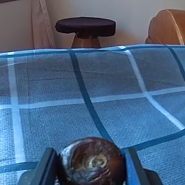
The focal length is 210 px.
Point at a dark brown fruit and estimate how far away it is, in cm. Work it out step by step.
Pixel: (92, 174)
Opposite edges: (58, 181), (124, 159)
Apparent span = sqrt((124 - 58)^2 + (181 - 159)^2) = 70 px
True span: about 3.8 cm
Depth = focal length * true span / apparent span = 210 * 3.8 / 70 = 11.4 cm
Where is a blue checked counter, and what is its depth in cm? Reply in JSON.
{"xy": [33, 105], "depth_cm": 28.8}
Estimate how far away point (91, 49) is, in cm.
36.5
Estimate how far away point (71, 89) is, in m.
0.32
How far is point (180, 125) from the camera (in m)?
0.27
